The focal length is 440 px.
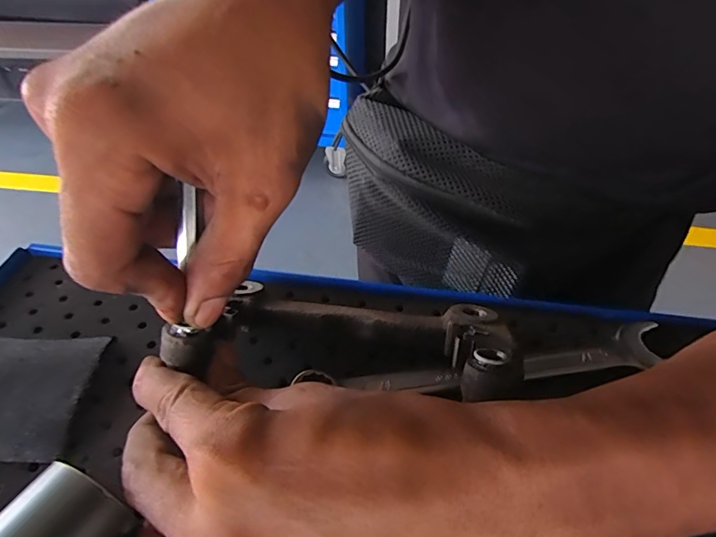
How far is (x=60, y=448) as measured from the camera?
206mm

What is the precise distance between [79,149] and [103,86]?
0.062ft

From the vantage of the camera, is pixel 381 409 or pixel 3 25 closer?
pixel 381 409

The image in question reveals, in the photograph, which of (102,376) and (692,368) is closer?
(692,368)

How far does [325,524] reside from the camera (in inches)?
5.02

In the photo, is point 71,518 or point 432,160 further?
point 432,160

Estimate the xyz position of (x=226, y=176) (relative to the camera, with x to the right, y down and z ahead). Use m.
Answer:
(-0.046, -0.032, 0.154)

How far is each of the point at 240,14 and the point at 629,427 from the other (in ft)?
0.617

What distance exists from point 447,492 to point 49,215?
2.132 metres

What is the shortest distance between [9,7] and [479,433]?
270.5 cm

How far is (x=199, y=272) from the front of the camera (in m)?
0.174

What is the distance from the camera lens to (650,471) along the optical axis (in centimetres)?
14.1

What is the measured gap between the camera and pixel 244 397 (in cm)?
18.7

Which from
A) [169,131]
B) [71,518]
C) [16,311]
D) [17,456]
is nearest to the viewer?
[169,131]

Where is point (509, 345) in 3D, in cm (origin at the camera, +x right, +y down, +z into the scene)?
(6.9, 3.5, 19.7)

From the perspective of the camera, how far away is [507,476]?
0.450ft

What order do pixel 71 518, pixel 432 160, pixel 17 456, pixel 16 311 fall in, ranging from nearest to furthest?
pixel 71 518 → pixel 17 456 → pixel 16 311 → pixel 432 160

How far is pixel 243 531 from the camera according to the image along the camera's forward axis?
0.413 ft

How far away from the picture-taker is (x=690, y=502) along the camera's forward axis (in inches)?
5.80

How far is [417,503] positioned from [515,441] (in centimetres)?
3.8

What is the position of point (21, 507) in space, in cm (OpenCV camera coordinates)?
(-11.8, 8.4, 15.6)

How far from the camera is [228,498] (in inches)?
5.00

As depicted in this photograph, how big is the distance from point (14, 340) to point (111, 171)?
0.573 ft
